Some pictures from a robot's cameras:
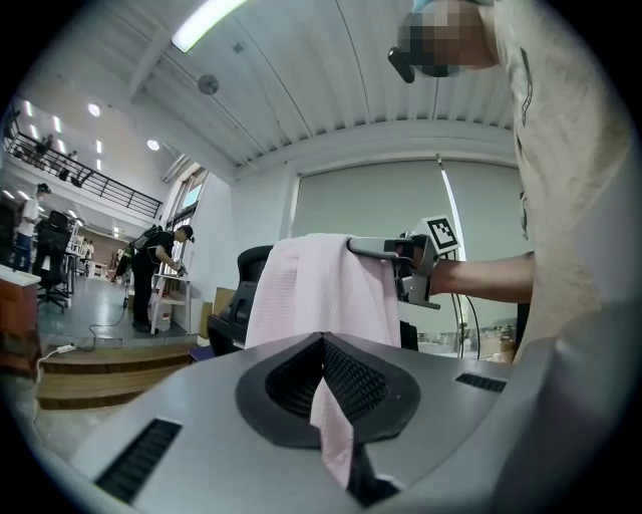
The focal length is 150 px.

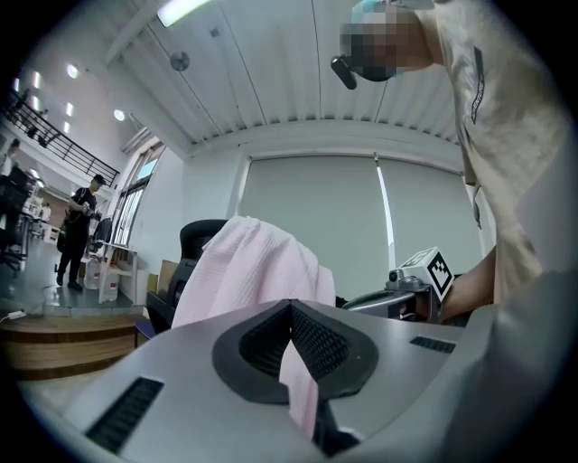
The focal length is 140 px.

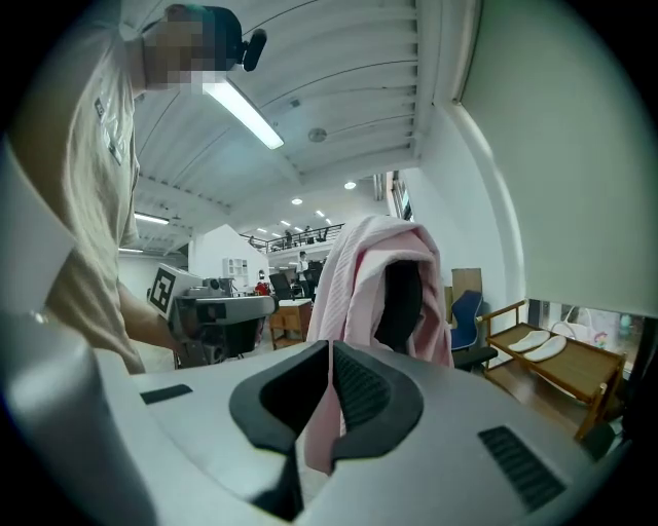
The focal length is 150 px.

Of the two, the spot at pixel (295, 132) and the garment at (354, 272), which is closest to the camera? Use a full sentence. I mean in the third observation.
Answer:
Comparing the spot at pixel (295, 132) and the garment at (354, 272), the smaller distance from the camera belongs to the garment at (354, 272).
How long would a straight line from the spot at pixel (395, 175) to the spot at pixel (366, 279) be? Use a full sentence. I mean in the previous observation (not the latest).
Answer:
The distance separating the spot at pixel (395, 175) and the spot at pixel (366, 279) is roughly 1.37 m.
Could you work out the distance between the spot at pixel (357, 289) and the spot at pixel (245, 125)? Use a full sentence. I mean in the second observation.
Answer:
The vector from the spot at pixel (357, 289) to the spot at pixel (245, 125) has a length of 2.48 m.
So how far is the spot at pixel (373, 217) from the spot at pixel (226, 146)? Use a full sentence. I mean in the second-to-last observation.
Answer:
The straight-line distance between the spot at pixel (373, 217) and the spot at pixel (226, 146) is 2.20 m.
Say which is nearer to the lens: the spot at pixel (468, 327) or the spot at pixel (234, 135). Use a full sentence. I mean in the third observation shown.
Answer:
In the comparison between the spot at pixel (468, 327) and the spot at pixel (234, 135), the closer to the camera is the spot at pixel (468, 327).
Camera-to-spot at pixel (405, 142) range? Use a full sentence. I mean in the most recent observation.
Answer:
From where the picture was taken, the spot at pixel (405, 142) is about 1.86 m away.
